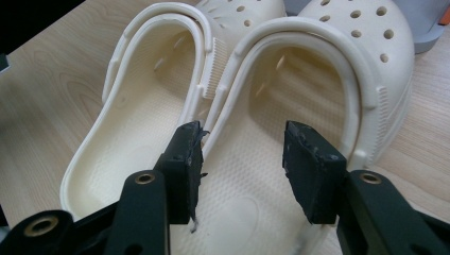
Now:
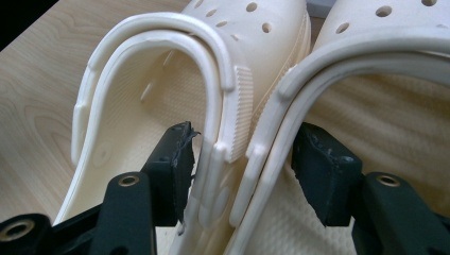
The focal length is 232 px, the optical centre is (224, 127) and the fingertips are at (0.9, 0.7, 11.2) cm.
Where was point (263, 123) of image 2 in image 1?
[226, 71]
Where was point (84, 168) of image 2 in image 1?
[109, 105]
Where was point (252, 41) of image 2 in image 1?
[234, 30]
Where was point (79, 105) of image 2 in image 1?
[113, 60]
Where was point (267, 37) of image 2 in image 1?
[246, 29]
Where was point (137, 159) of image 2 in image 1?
[146, 110]
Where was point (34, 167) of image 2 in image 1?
[64, 118]
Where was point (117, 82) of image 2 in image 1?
[140, 47]
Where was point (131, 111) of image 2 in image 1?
[146, 74]
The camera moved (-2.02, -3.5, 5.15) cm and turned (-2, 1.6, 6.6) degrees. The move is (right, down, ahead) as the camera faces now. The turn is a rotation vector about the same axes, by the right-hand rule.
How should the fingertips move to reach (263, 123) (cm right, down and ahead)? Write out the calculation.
In image 1: (226, 71)
Lens distortion: small
Without the rotation = (226, 71) rotated by (2, -1.6, -6.6) degrees = (213, 63)
Parallax in y = 63 − 123 = -60 px
Pixels from centre = 63 − 127 = -64 px
Depth = (focal length × move down − pixels from centre × move ahead) / parallax = (232 × (-3.5) − (-64) × 5.15) / (-60) = (-812 − (-329.6)) / (-60) = -482.4 / (-60) = 8.0 cm
Right of the camera = (x − centre x) × depth / focal length = (263 − 224) × 8.0 / 232 = 1.3 cm
Down from the camera = (y − centre y) × depth / focal length = (123 − 127) × 8.0 / 232 = -0.1 cm
From the fingertips = (right, down, depth) − fingertips = (1.3, -0.1, 8.0) − (0.9, 0.7, 11.2) = (0.4, -0.8, -3.2) cm
Would closing now pinch that exact spot? maybe
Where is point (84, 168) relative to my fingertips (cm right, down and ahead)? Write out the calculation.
In image 1: (109, 105)
Lens distortion: small
Without the rotation = (109, 105) rotated by (2, -1.6, -6.6) degrees = (98, 110)
Parallax in y = 110 − 168 = -58 px
Pixels from centre = 110 − 127 = -17 px
Depth = (focal length × move down − pixels from centre × move ahead) / parallax = (232 × (-3.5) − (-17) × 5.15) / (-58) = (-812 − (-87.55)) / (-58) = -724.45 / (-58) = 12.5 cm
Right of the camera = (x − centre x) × depth / focal length = (84 − 224) × 12.5 / 232 = -7.5 cm
Down from the camera = (y − centre y) × depth / focal length = (168 − 127) × 12.5 / 232 = 2.2 cm
From the fingertips = (right, down, depth) − fingertips = (-7.5, 2.2, 12.5) − (0.9, 0.7, 11.2) = (-8.4, 1.5, 1.3) cm
Would closing now pinch that exact spot? no
